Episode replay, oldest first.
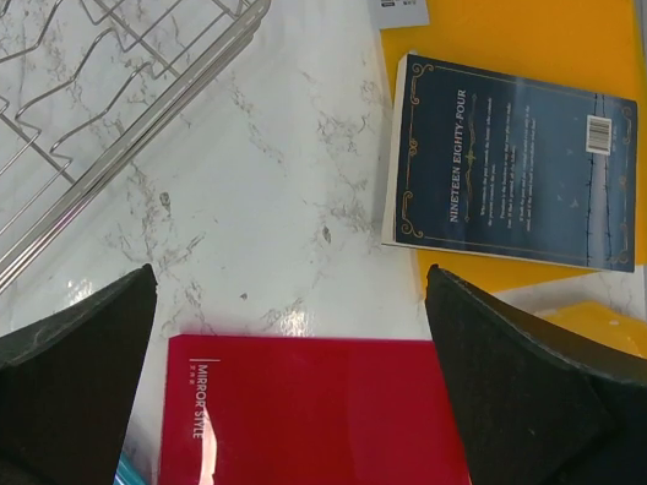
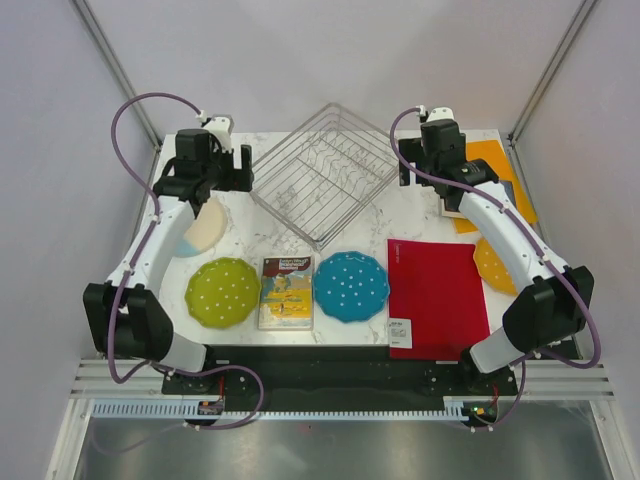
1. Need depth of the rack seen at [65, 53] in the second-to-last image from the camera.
0.372 m.
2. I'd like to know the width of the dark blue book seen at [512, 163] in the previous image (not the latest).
0.144 m.
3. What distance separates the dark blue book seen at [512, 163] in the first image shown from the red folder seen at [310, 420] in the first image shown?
0.253 m.
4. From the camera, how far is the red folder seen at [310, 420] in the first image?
0.363 m.
